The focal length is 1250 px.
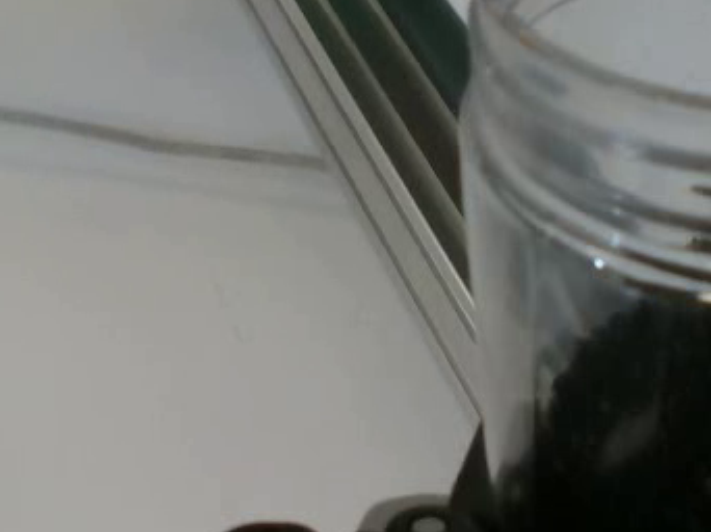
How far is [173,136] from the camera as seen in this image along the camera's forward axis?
73.0 centimetres

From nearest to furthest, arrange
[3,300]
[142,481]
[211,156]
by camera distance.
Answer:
[142,481] → [3,300] → [211,156]

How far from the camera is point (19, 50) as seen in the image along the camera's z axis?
30.22 inches

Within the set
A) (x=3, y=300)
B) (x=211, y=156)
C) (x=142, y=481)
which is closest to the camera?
(x=142, y=481)

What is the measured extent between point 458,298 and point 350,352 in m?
0.090

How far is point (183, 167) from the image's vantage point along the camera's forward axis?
0.716 metres

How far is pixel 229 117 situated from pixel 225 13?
9.8cm

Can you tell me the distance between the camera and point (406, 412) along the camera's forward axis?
61.6cm

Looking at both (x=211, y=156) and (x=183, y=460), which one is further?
(x=211, y=156)

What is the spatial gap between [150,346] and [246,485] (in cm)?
9.3

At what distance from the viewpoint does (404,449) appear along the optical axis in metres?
0.602

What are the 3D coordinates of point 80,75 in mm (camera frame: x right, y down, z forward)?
(-162, -113, 758)

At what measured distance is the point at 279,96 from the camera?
756mm

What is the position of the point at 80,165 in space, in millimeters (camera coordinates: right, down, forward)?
(-151, -56, 710)

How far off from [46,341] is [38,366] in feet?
0.051

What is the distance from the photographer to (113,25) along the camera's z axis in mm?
792

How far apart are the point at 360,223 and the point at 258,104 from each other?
118 mm

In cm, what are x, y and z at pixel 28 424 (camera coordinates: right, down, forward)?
(-15.0, 7.3, 59.6)

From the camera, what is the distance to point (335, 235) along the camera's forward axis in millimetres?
691

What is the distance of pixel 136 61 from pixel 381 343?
254 mm

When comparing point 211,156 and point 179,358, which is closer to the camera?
point 179,358

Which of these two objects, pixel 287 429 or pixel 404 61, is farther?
pixel 404 61

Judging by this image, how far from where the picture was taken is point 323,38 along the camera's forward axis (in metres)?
0.686
